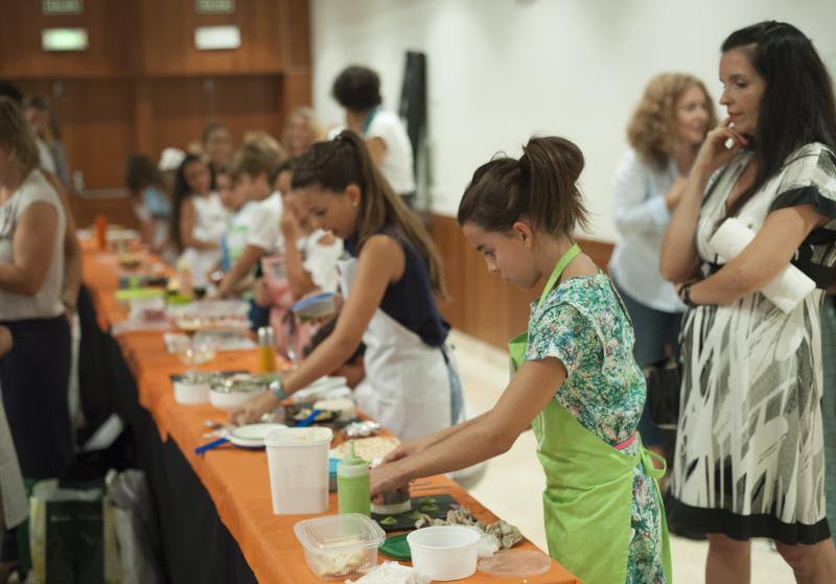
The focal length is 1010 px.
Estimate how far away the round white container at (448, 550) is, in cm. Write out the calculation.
Edge pixels: (406, 539), (481, 539)
Physical size: about 11.7 cm
Size in pixels = 481 - 406 = 75 px
Distance = focal length * physical size / size in pixels = 1010 * 11.7 / 75 = 157.6 cm
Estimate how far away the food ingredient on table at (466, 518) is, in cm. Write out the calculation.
Edge pixels: (420, 513), (523, 539)
Physical size: about 18.6 cm
Size in pixels = sqrt((523 - 420)^2 + (539 - 513)^2) = 106 px
Distance = focal length * physical size / size in pixels = 1010 * 18.6 / 106 = 177.2 cm
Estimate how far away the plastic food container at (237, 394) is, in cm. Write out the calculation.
Edge pixels: (208, 397), (266, 385)
Physical size: about 15.8 cm
Size in pixels = sqrt((266 - 208)^2 + (397 - 385)^2) = 59 px
Distance = focal length * physical size / size in pixels = 1010 * 15.8 / 59 = 270.5 cm
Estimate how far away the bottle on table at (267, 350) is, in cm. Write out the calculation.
Edge pixels: (265, 326), (267, 373)
Physical size: about 14.1 cm
Size in pixels = sqrt((267 - 265)^2 + (373 - 326)^2) = 47 px
Distance = focal length * physical size / size in pixels = 1010 * 14.1 / 47 = 303.0 cm
